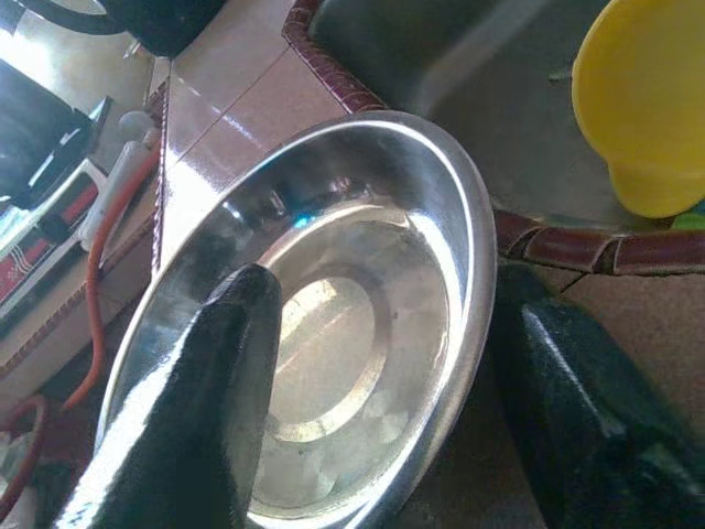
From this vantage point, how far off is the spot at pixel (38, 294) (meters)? 0.752 m
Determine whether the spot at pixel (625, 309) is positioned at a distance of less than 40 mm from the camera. No
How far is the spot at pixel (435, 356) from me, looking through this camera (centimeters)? 11.7 cm
